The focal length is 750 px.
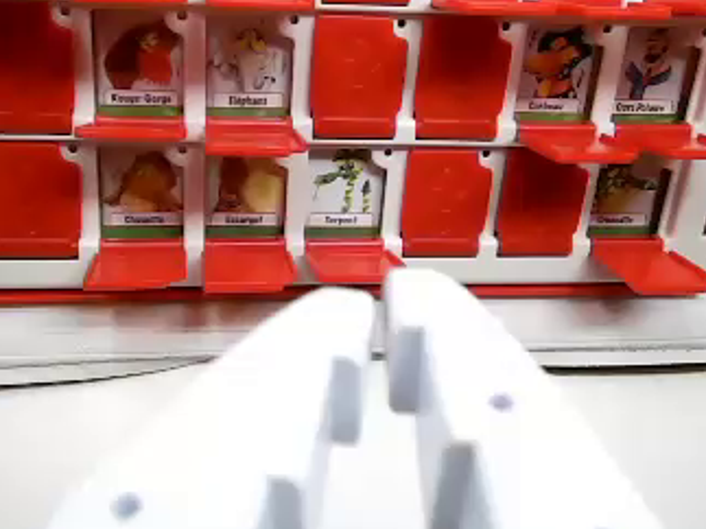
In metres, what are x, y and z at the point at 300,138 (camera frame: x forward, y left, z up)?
(0.212, 0.015, 0.036)

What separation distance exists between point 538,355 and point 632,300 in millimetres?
39

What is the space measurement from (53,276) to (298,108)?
9.2 cm

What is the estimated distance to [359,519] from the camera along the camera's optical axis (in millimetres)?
255

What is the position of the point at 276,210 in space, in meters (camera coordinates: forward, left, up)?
(0.242, 0.025, 0.017)

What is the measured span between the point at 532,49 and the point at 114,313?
157 millimetres

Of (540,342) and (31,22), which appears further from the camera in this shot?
(540,342)

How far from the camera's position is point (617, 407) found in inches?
10.91

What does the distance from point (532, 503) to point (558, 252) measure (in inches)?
7.88

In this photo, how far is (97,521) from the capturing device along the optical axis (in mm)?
62

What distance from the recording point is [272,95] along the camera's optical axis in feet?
0.743

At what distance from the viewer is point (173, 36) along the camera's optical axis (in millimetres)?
214

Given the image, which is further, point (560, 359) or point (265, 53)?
point (560, 359)

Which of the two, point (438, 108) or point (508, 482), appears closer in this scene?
point (508, 482)

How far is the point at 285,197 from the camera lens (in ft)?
0.789

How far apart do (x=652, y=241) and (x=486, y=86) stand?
0.083 m

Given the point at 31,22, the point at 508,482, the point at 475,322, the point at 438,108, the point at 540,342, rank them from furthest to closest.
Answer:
the point at 540,342
the point at 438,108
the point at 31,22
the point at 475,322
the point at 508,482

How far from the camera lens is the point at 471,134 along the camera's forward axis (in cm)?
23.5

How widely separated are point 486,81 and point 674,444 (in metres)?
0.144

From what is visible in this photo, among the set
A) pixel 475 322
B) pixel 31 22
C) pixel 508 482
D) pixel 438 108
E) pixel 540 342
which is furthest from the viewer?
pixel 540 342

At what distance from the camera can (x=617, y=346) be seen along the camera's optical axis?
27.4 centimetres

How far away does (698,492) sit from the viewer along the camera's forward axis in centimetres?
27.1

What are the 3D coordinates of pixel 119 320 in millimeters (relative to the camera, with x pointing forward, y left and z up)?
(241, 76, -18)
